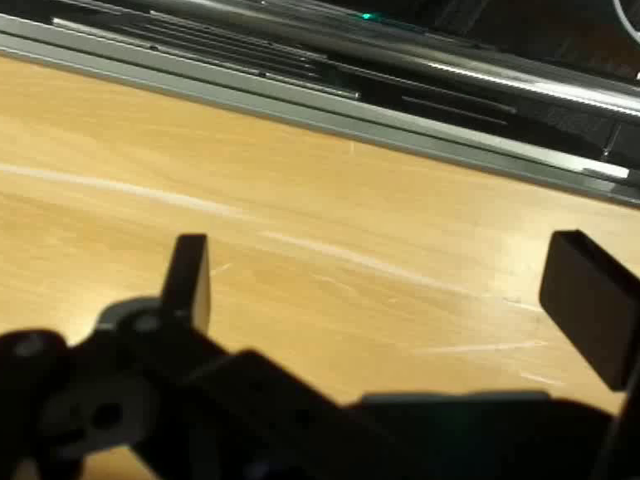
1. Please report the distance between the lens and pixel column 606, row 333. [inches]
5.4
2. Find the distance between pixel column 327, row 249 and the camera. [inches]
14.7
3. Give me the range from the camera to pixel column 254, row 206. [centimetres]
36.6
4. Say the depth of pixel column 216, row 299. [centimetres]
38.2
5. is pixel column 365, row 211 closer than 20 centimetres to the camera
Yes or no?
no
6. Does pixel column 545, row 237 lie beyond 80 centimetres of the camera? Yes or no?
no
